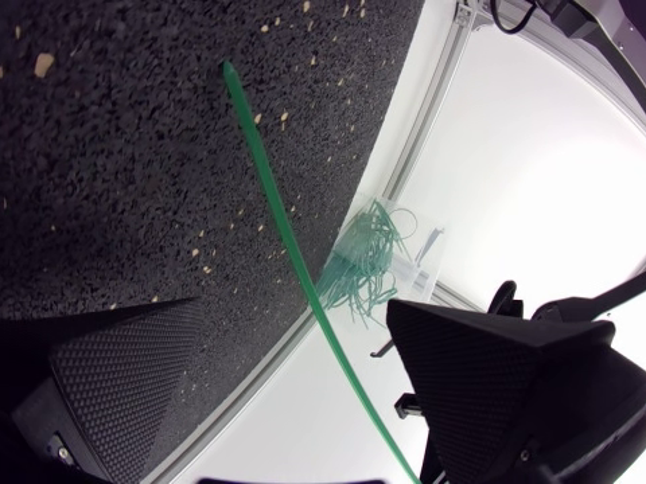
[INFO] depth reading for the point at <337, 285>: 51 cm
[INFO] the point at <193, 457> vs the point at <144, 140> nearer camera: the point at <144, 140>
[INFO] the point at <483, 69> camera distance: 52 cm
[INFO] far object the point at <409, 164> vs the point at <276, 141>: the point at <409, 164>
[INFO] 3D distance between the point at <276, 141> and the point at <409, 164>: 60 cm
